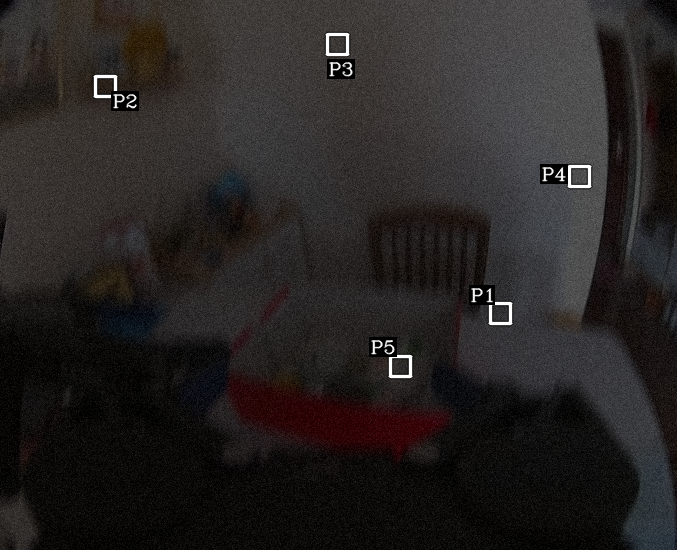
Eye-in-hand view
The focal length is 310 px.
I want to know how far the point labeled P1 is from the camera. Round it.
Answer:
125 cm.
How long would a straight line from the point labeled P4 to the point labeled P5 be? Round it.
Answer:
109 cm.
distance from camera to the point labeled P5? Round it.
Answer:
39 cm.
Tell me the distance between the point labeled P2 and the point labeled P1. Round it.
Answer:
175 cm.
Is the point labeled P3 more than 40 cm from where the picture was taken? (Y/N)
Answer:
Y.
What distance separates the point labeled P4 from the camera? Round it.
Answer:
85 cm.
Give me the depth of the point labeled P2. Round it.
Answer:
64 cm.
